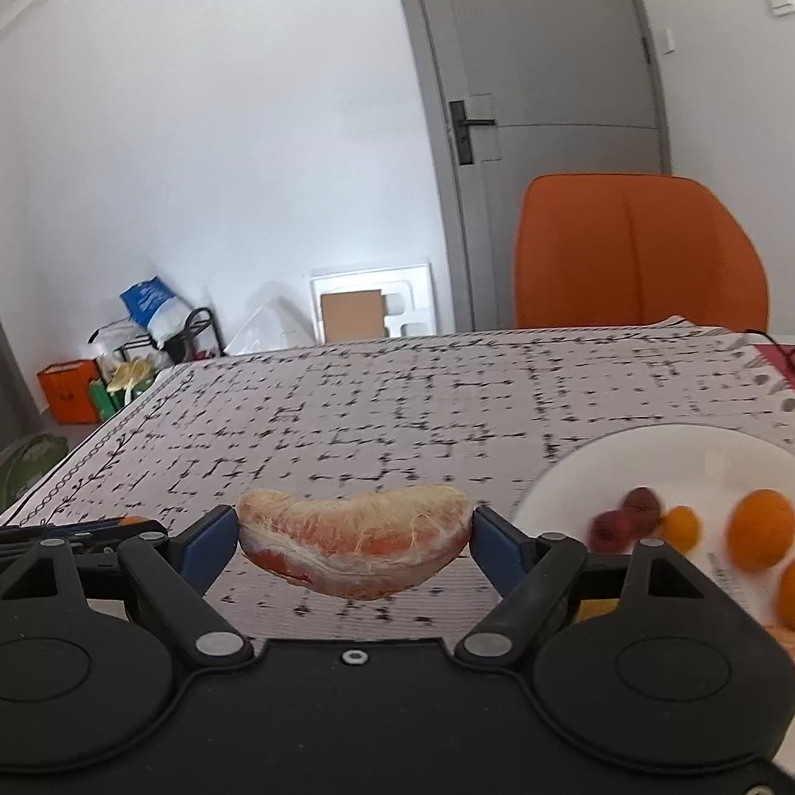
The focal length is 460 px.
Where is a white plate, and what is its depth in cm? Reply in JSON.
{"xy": [707, 470], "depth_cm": 19.6}
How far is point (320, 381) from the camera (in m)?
0.436
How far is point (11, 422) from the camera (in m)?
2.156
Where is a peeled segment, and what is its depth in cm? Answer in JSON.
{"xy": [367, 547], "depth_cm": 10.9}
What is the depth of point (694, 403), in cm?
28.1
